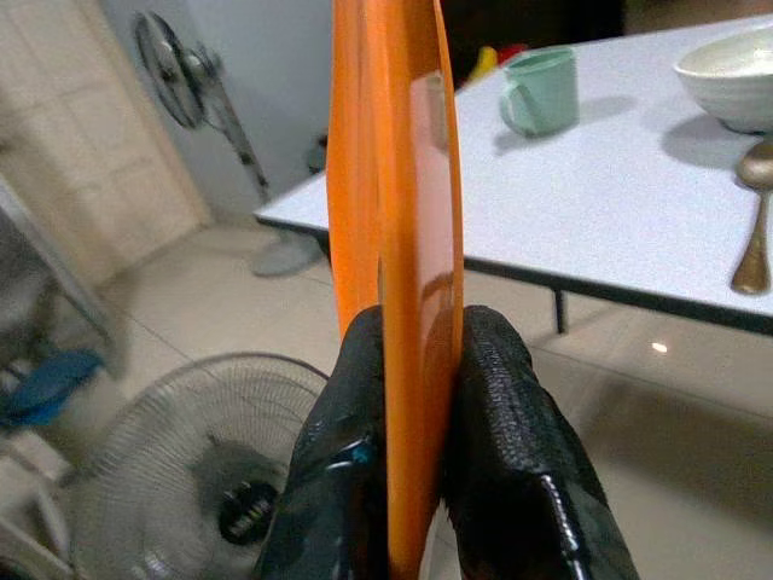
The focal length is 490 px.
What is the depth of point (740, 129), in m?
0.420
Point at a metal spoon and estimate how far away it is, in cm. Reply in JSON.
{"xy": [755, 248], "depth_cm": 29.8}
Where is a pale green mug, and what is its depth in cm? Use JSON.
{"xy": [540, 88], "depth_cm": 53.7}
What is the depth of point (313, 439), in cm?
6.3
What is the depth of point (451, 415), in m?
0.068
